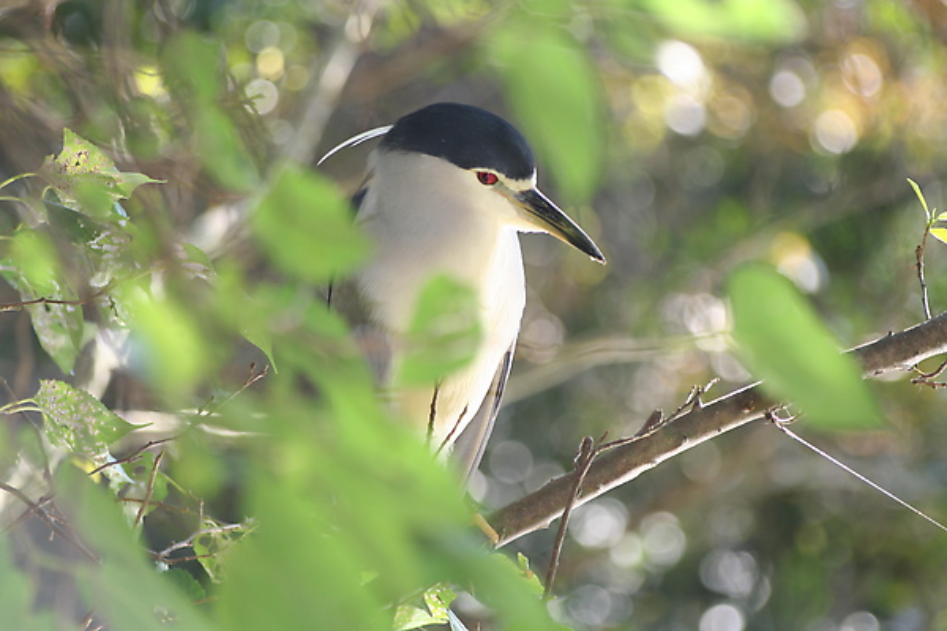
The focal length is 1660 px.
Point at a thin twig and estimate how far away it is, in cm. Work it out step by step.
Pixel: (567, 513)
Edge pixels: (543, 597), (591, 437)
Size in the image = sqrt((591 - 543)**2 + (597 - 437)**2) = 167 px
True size ~ 10.4 cm
Depth = focal length * true size / size in the image = 1660 * 10.4 / 167 = 103.4 cm
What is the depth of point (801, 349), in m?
0.65
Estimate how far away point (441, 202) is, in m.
1.32
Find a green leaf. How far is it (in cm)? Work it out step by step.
Pixel: (554, 101)
Edge pixels: (520, 19), (591, 196)
Size in the image = sqrt((591 - 520)**2 + (196 - 19)**2) = 191 px
True size ~ 7.6 cm
Depth = focal length * true size / size in the image = 1660 * 7.6 / 191 = 66.1 cm
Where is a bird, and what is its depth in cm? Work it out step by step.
Pixel: (461, 238)
Edge pixels: (452, 103), (461, 478)
Size in the image = sqrt((461 - 452)**2 + (478 - 103)**2) = 375 px
True size ~ 30.0 cm
Depth = focal length * true size / size in the image = 1660 * 30.0 / 375 = 132.8 cm
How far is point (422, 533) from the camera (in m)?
0.66
